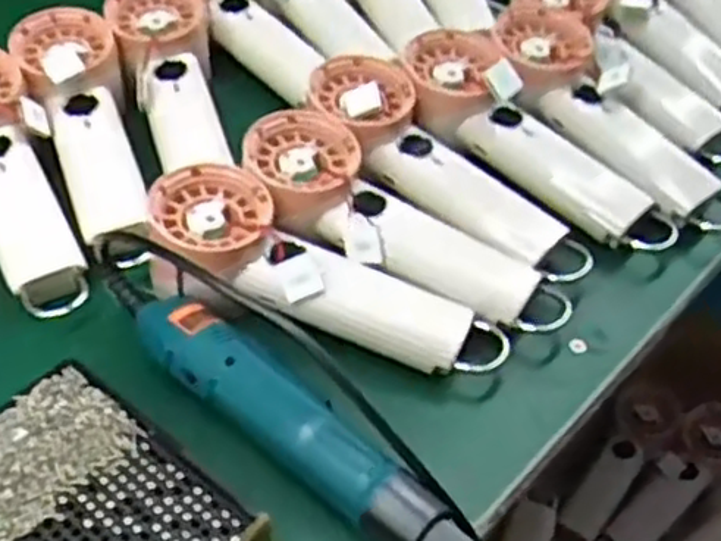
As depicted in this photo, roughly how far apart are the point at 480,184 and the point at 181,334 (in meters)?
0.19

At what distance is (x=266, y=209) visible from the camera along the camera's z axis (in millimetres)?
490

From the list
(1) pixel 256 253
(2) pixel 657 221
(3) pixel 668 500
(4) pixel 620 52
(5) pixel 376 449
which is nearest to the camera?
(5) pixel 376 449

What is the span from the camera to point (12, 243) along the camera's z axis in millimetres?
517

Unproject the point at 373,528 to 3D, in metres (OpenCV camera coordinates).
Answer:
(0.006, 0.111, 0.403)

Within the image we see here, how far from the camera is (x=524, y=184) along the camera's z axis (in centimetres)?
57.3

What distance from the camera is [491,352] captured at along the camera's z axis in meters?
0.48

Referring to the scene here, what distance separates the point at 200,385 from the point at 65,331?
96mm

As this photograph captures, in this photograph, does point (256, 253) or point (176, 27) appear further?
point (176, 27)

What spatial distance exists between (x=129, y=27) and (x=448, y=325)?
30.2cm

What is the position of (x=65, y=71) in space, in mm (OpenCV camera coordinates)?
(-176, -119, 559)

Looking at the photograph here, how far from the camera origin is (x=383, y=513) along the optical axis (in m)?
0.40

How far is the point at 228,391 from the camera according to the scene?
437mm

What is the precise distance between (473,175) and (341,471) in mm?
205

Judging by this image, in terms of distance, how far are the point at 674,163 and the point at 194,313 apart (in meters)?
0.29

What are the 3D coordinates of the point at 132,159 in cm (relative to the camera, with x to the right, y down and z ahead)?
(-13.6, -6.6, 56.2)

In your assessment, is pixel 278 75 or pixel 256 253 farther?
pixel 278 75

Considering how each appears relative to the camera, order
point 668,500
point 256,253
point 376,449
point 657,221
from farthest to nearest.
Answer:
point 668,500 → point 657,221 → point 256,253 → point 376,449

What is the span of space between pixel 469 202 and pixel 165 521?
0.24 metres

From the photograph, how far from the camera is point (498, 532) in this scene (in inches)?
32.25

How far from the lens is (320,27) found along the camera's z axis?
0.67 meters

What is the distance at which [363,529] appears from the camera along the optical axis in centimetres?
40.5

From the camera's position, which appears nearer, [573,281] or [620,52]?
[573,281]
